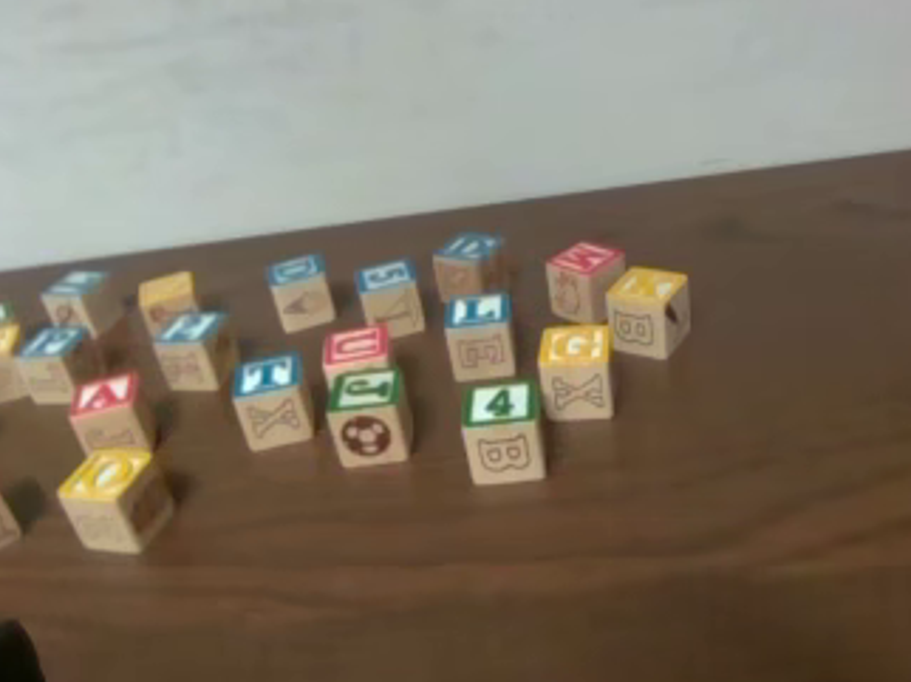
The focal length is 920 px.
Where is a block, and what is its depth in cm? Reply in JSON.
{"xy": [505, 451], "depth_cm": 37.0}
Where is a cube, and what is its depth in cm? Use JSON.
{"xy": [114, 490], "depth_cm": 36.3}
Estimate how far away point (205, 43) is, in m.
0.574
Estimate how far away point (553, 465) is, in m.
0.383
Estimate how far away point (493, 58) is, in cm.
57.3
